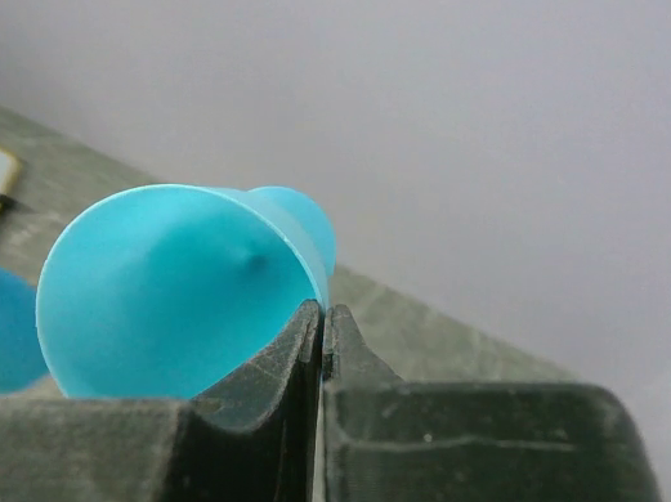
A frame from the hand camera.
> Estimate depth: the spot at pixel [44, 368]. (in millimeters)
429 mm
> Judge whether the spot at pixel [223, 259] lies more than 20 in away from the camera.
no
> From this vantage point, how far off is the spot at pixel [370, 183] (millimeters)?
676 mm
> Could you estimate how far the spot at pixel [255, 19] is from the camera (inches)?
23.2 in
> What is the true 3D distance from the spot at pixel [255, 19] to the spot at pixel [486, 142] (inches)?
11.9 in
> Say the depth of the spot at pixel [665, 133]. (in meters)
0.466 m
